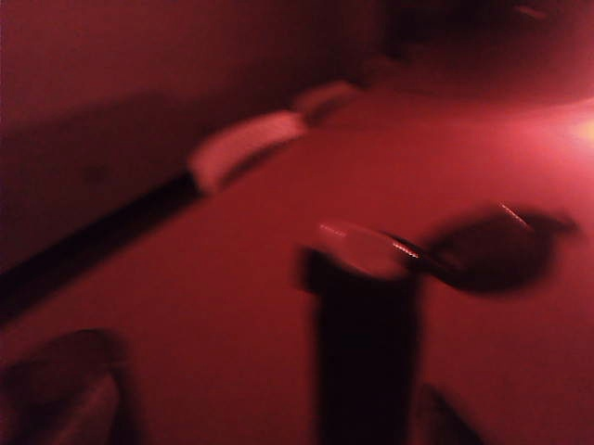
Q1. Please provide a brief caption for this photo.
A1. Blurred tabletop scene under red light

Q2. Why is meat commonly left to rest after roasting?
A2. Resting allows the juices to settle, so that less liquid is lost when the meat is carved.

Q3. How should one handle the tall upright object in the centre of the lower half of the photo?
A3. Grip it steadily around its sides and keep it upright, as it could tip over.

Q4. Estimate the camera's range to the surface at (311, 431).
A4. about 36.7 centimeters

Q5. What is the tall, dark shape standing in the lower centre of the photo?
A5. It appears to be a dark, roughly cylindrical object with a paler top, though the blur makes its exact identity uncertain.

Q6. The point located at (364, 352) — depth?
A6. about 22.8 centimeters

Q7. Using depth, how far is the surface at (346, 241) from the point located at (364, 352)?
A7. about 6.1 centimeters

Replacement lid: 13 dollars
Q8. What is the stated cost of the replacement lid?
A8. 13 dollars

